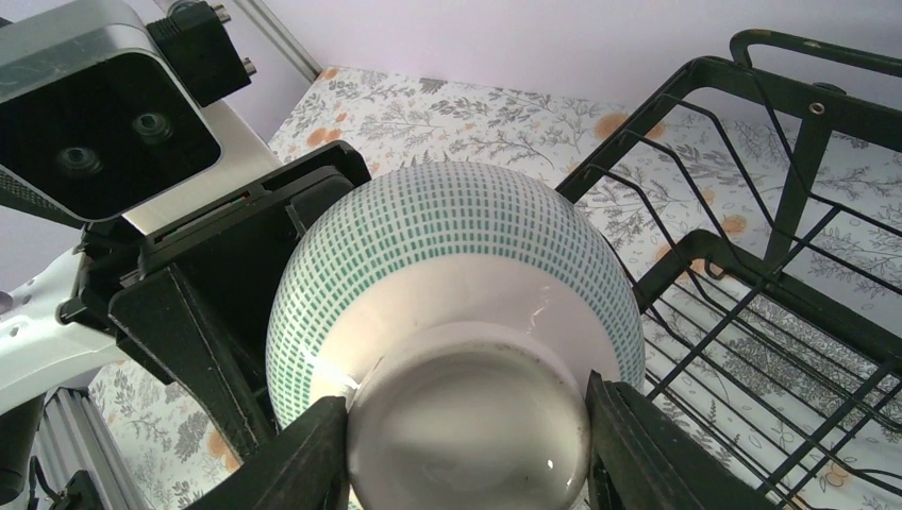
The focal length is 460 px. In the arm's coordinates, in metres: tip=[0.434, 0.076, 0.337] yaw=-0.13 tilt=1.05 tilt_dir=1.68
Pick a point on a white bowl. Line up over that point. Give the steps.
White bowl: at (455, 243)
Going straight down, the gripper lands at: (462, 421)
Gap right in the picture ≈ 0.004 m
Gap up in the picture ≈ 0.036 m
Picture right, in the arm's axes = (cos(yaw), sin(yaw)) = (cos(-0.13), sin(-0.13)) = (0.992, -0.130)
Picture up, in the arm's axes = (-sin(yaw), cos(yaw)) = (0.130, 0.992)
Move = gap right × picture right + gap up × picture up = 0.004 × (0.992, -0.130) + 0.036 × (0.130, 0.992) = (0.009, 0.035) m
Goal = tip + move = (0.434, 0.076) + (0.009, 0.035) = (0.443, 0.111) m
Distance to move = √(0.009² + 0.035²) = 0.036 m
Already lined up (within 0.02 m)? 0.036 ≥ 0.02, so no
